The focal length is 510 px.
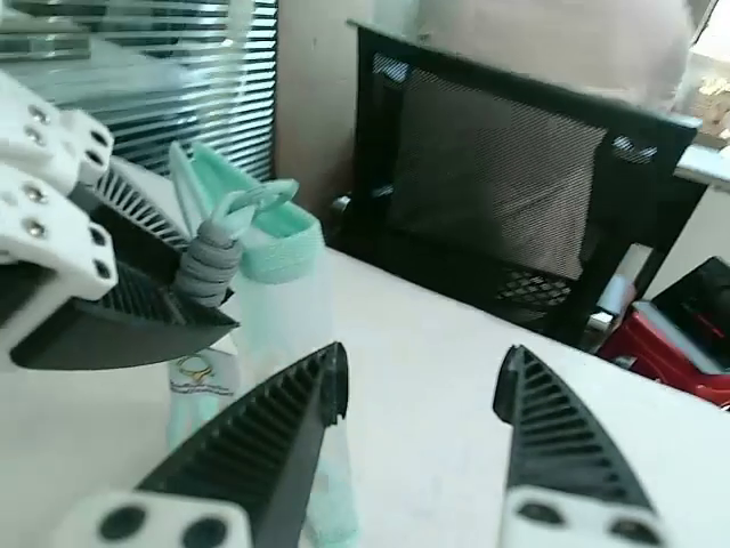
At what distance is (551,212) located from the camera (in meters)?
0.79

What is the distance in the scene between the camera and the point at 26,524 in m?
0.28

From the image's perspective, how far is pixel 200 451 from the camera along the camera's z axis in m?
0.09

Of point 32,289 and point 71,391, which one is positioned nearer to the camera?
point 32,289

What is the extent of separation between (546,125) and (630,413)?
0.42 meters

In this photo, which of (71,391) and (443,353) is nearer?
(71,391)

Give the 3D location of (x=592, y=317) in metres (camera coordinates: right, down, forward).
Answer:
(0.350, 0.071, 0.842)

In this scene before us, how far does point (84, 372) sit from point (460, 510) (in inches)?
11.17

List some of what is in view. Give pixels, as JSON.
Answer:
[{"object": "black mesh chair", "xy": [513, 171]}]

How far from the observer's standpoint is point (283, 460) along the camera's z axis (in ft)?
0.30

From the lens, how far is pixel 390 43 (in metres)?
0.77

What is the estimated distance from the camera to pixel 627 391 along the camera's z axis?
0.51 metres

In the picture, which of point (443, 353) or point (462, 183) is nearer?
point (443, 353)

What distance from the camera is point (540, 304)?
2.852 feet

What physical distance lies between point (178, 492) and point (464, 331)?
1.525 feet

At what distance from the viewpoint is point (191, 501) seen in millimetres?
76

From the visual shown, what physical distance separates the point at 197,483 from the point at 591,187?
757 mm

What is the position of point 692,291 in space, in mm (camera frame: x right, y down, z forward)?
(843, 46, 1382)
